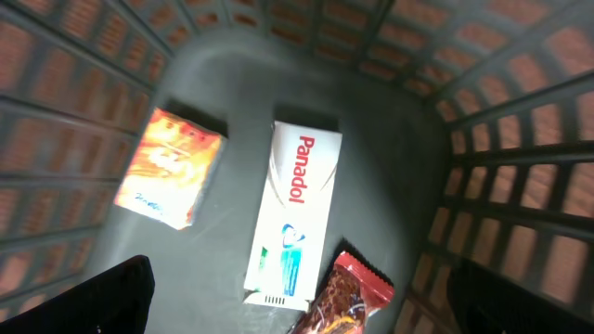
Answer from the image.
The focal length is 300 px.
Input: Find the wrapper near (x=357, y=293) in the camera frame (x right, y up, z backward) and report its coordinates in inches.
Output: 1.7, -3.7, -8.7
